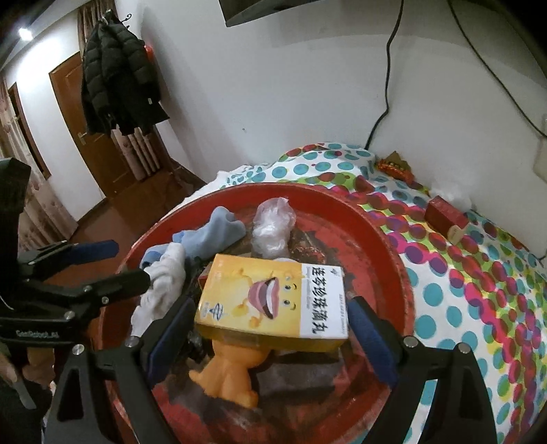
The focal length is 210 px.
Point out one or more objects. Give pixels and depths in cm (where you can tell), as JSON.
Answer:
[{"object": "dotted cloth", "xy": [481, 292]}, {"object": "yellow box", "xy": [274, 298], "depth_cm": 11.4}]

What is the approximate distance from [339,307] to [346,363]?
78 mm

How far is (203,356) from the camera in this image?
161 mm

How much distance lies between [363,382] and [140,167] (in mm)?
2745

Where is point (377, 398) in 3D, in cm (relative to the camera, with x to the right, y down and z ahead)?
(6.8, 11.1, 8.8)

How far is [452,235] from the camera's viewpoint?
0.619 feet

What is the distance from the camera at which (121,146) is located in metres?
1.866

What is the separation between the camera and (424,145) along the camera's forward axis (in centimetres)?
25.0

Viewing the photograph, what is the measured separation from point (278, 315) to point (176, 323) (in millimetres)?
54

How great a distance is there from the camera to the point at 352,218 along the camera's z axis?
0.222 metres

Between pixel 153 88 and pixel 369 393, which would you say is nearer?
pixel 369 393

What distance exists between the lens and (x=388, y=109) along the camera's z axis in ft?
0.878

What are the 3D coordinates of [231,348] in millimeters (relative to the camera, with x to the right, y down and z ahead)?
(-29, 86, 124)

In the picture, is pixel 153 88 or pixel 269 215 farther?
pixel 153 88

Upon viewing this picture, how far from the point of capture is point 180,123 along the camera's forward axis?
1233mm

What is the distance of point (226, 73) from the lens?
0.532 metres

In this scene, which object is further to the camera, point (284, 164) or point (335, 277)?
point (284, 164)

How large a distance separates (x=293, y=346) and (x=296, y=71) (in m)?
0.462
